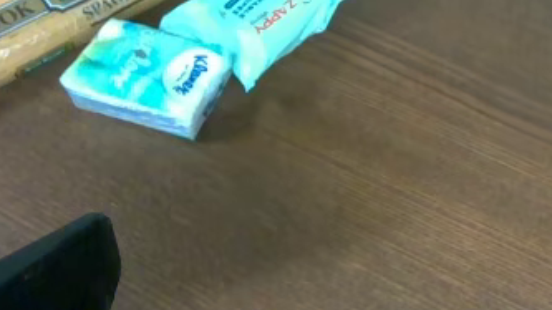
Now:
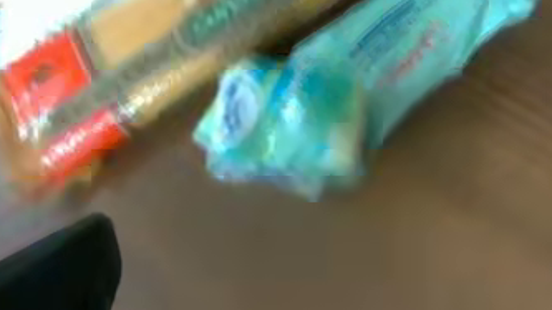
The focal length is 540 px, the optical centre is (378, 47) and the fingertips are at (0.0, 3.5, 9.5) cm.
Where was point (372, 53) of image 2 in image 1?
[240, 13]
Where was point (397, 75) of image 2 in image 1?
[265, 29]
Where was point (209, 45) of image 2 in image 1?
[79, 2]
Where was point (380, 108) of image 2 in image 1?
[251, 55]
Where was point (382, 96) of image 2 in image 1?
[252, 46]
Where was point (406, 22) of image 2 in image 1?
out of view
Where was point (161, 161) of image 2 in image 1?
[17, 118]
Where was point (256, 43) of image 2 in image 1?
[127, 5]
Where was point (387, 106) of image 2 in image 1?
[258, 54]
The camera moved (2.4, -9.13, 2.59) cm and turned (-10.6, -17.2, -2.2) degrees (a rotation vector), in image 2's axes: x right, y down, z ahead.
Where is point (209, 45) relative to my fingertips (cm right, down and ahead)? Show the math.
Match in image 1: (79, 2)
Lens distortion: small
With the camera's turn undone = (79, 2) rotated by (10.6, 17.2, 2.2) degrees = (263, -99)
Parallax in y = -99 - 45 = -144 px
Pixels from centre = -99 - 47 = -146 px
Depth = (focal length × move down - pixels from centre × move ahead) / parallax = (540 × (-9.13) - (-146) × 2.59) / (-144) = (-4930.2 - (-378.14)) / (-144) = -4552.06 / (-144) = 31.6 cm
Right of the camera = (x - centre x) × depth / focal length = (209 - 378) × 31.6 / 540 = -9.9 cm
Down from the camera = (y - centre y) × depth / focal length = (45 - 47) × 31.6 / 540 = -0.1 cm
Offset = (right, down, depth) - fingertips = (-9.9, -0.1, 31.6) - (0.0, 3.5, 9.5) = (-9.9, -3.6, 22.1) cm
Is that point where the fingertips would close? no
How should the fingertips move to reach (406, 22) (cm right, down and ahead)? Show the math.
Match in image 1: out of view, so can't triangulate
Depth ≈ 30.3 cm
Right of the camera = (x - centre x) × depth / focal length = (406 - 378) × 30.3 / 540 = 1.6 cm
Down from the camera = (y - centre y) × depth / focal length = (22 - 47) × 30.3 / 540 = -1.4 cm
Offset = (right, down, depth) - fingertips = (1.6, -1.4, 30.3) - (0.0, 3.5, 9.5) = (1.6, -4.9, 20.8) cm
Is that point where the fingertips would close? no
